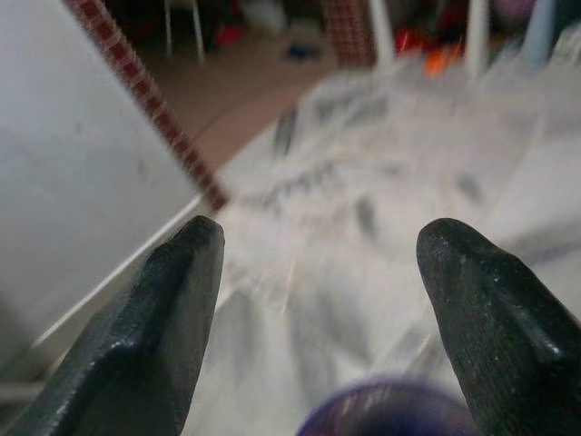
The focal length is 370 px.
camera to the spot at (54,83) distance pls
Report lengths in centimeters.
87.3
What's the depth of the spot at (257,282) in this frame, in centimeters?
100.9
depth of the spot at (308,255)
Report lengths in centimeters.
101.2
